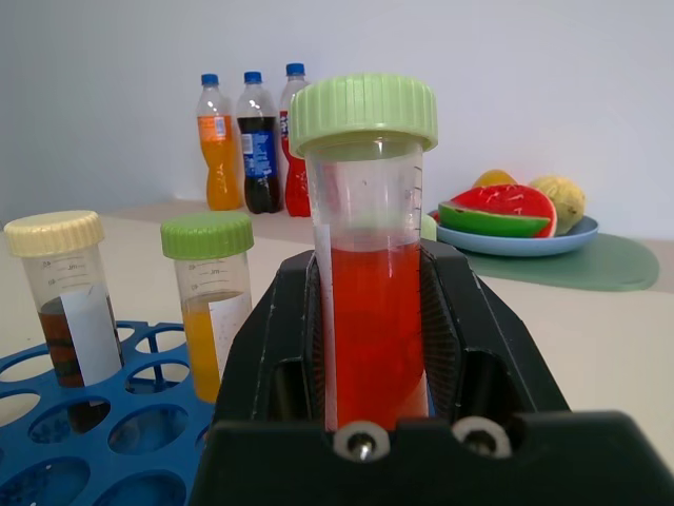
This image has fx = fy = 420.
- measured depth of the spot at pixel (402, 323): 3.5 inches
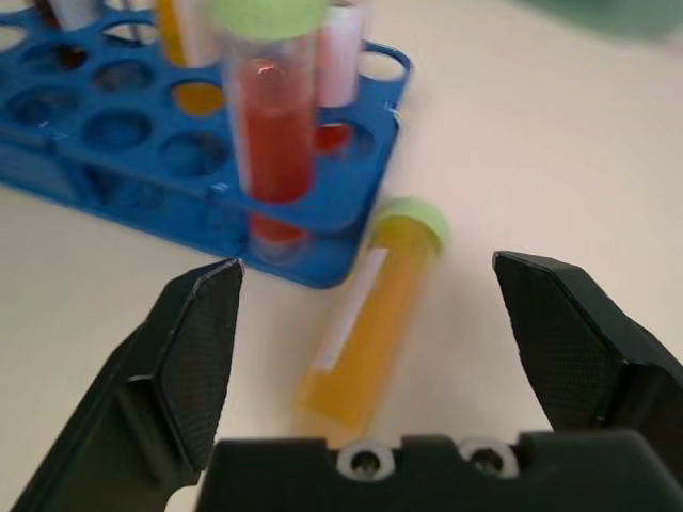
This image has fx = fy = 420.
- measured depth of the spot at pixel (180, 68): 8.0 inches
